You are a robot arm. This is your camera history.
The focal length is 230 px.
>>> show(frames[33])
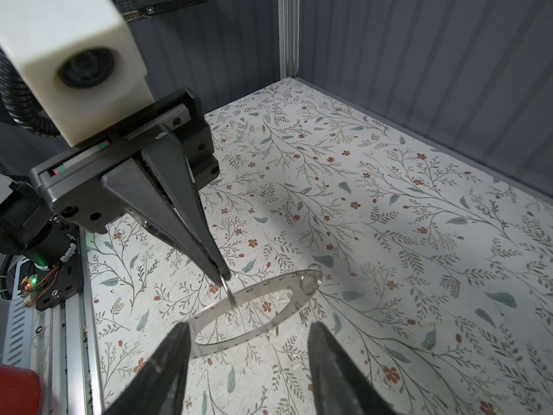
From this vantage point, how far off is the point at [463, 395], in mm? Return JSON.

{"answer_mm": 285}

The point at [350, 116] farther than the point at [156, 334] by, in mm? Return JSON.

{"answer_mm": 307}

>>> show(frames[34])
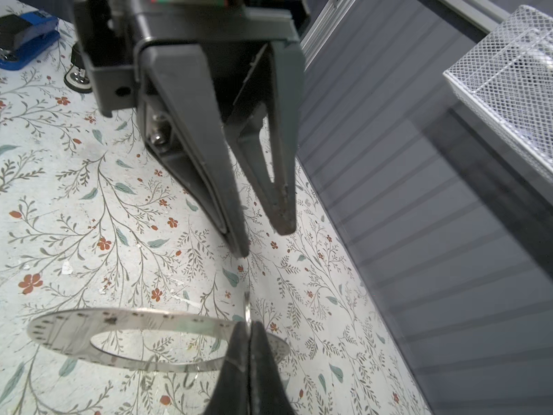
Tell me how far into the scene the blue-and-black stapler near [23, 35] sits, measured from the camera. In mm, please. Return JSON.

{"answer_mm": 301}

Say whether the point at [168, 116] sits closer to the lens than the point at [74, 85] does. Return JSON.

{"answer": true}

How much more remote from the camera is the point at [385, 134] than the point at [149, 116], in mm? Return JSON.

{"answer_mm": 507}

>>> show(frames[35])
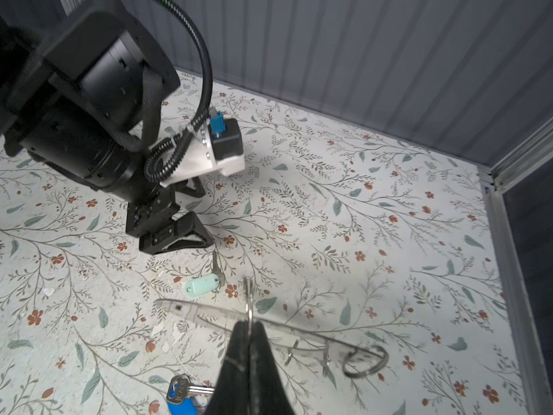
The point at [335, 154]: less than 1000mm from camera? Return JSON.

{"answer": true}

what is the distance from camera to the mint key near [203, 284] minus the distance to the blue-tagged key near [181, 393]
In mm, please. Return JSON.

{"answer_mm": 69}

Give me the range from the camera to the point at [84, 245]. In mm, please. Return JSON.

{"answer_mm": 321}

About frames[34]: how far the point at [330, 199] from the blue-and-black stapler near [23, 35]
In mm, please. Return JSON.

{"answer_mm": 708}

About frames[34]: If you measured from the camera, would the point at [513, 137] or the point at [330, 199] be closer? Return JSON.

{"answer": "point at [513, 137]"}

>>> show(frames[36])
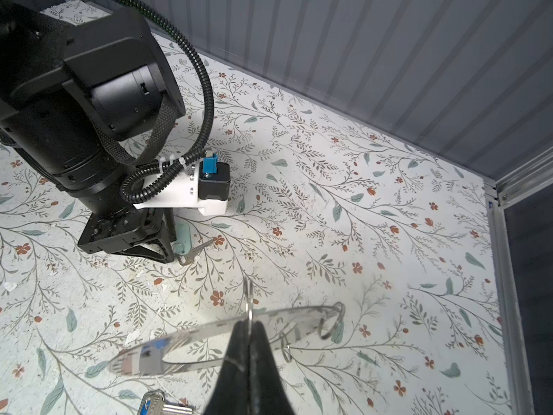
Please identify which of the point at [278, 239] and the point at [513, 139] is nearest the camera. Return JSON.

{"answer": "point at [278, 239]"}

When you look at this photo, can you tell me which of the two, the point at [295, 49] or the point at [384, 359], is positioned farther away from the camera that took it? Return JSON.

{"answer": "point at [295, 49]"}

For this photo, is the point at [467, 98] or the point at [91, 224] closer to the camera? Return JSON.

{"answer": "point at [91, 224]"}

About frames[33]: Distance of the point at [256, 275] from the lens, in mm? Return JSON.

{"answer_mm": 373}

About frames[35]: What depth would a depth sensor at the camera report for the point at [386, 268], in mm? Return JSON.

{"answer_mm": 387}

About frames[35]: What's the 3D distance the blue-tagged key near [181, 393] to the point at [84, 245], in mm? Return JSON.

{"answer_mm": 243}

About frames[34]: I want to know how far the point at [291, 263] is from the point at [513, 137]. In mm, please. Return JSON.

{"answer_mm": 374}

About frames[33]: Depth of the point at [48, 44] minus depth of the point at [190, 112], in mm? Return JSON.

{"answer_mm": -92}

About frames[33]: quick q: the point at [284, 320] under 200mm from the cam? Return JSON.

{"answer": false}

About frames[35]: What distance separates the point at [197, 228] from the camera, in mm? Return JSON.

{"answer_mm": 244}

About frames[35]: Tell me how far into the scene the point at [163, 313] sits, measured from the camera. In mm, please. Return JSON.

{"answer_mm": 294}

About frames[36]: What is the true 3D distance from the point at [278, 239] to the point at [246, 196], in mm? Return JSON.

{"answer_mm": 85}

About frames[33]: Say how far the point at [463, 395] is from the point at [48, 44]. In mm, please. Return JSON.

{"answer_mm": 420}

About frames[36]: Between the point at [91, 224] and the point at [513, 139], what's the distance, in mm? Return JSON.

{"answer_mm": 716}

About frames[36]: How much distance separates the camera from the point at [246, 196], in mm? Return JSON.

{"answer_mm": 382}

